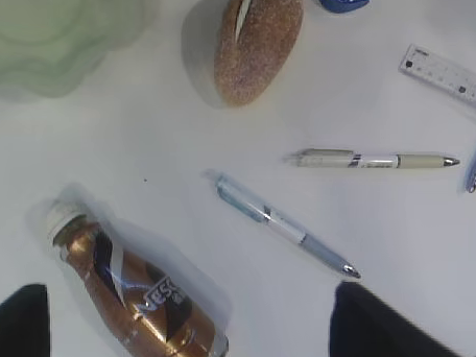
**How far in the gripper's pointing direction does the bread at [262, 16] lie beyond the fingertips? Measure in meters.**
0.305

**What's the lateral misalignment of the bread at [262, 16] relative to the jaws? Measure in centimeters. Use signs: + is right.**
+5.7

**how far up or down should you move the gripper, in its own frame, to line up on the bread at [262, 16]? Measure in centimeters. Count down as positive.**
-5.2

